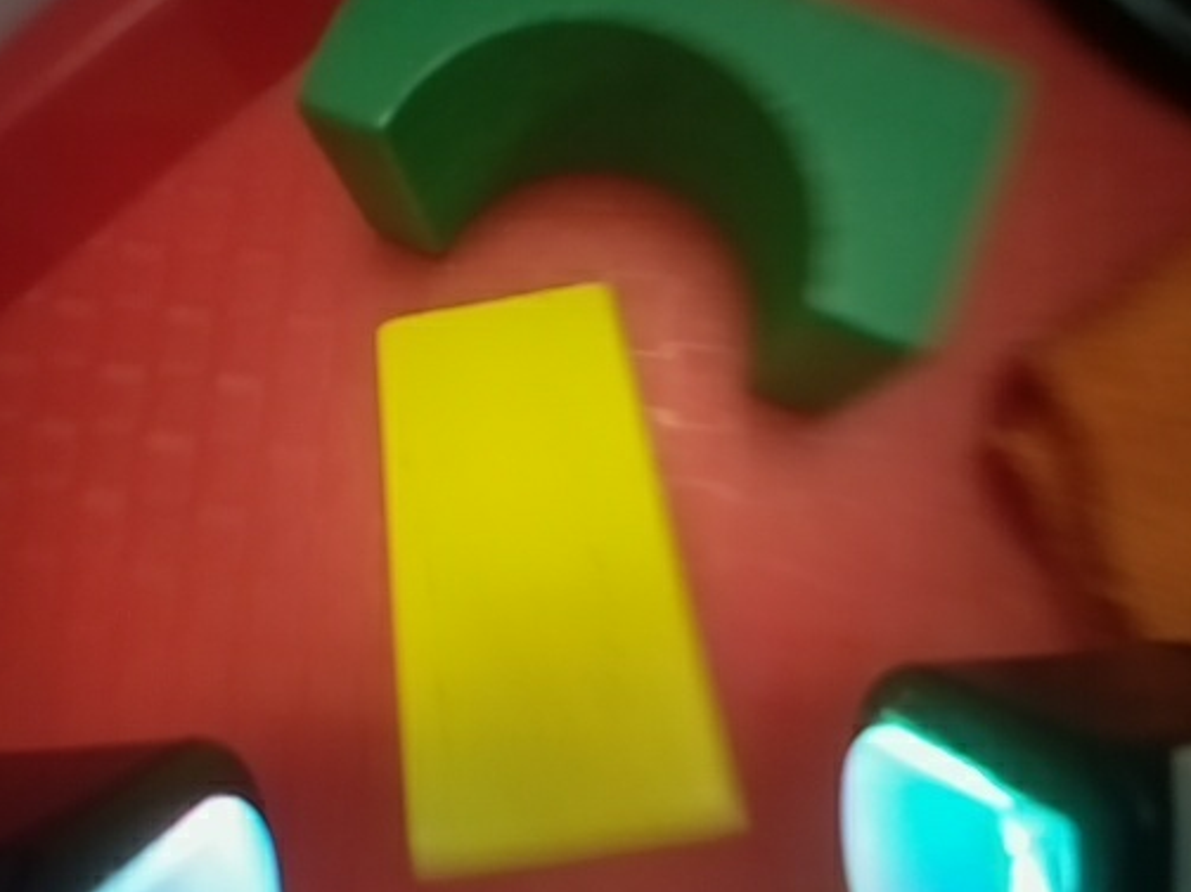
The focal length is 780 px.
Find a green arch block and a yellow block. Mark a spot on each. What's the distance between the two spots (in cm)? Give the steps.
Green arch block: at (678, 119), depth ~ 7.9 cm
Yellow block: at (541, 576), depth ~ 7.6 cm
Gap in the image plane ~ 4.9 cm
Depth gap = 7.9 - 7.6 = 0.3 cm
Straight-line distance = sqrt(gap in the image plane**2 + depth gap**2) = sqrt(4.9**2 + 0.3**2) = 4.9 cm
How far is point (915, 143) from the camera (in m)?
0.065
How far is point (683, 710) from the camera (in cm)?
7.3
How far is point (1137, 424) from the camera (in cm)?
7.8
